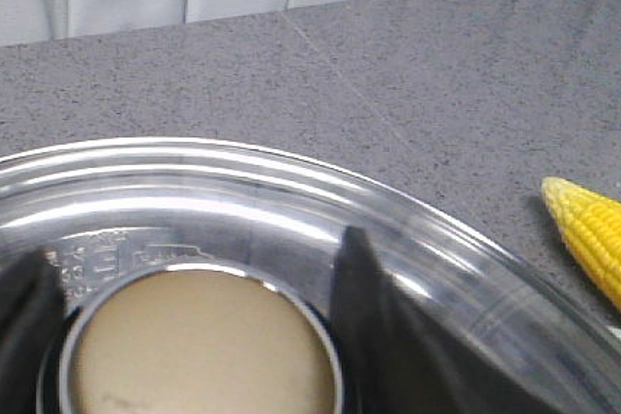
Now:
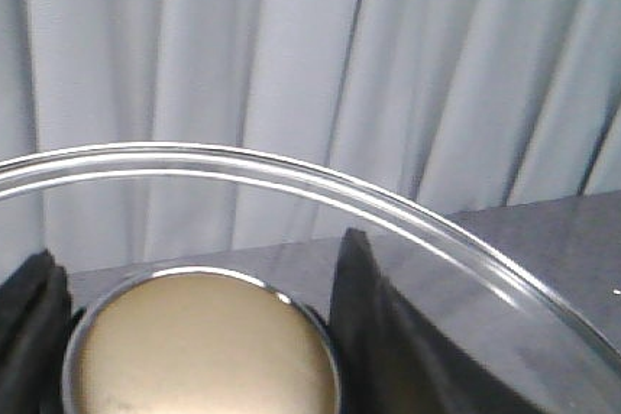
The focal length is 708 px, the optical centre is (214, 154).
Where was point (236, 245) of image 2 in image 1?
[193, 20]
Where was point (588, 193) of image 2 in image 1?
out of view
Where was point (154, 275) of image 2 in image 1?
moved
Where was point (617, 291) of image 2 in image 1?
out of view
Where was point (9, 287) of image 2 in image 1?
on the gripper
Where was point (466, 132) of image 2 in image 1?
out of view
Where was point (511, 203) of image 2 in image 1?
out of view
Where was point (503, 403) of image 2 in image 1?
on the gripper
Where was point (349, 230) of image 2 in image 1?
on the gripper
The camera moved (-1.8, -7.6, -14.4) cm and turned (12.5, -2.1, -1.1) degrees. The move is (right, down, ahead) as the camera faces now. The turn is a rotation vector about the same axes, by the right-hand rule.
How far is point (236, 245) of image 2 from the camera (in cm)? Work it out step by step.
Match in image 1: (193, 20)
Lens distortion: small
Corrected for the turn = (193, 20) rotated by (-12.5, 2.1, 1.1) degrees = (220, 176)
Shift in y = 176 - 245 = -69 px
Pixels from centre = 176 - 154 = 22 px
Depth = (focal length * move down - pixels from centre * move ahead) / shift = (708 * (-7.6) - 22 * (-14.4)) / (-69) = (-5380.8 - (-316.8)) / (-69) = -5064 / (-69) = 73.4 cm
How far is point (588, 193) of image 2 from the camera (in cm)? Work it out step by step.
Match in image 1: out of view, so can't triangulate
Depth ≈ 89.6 cm
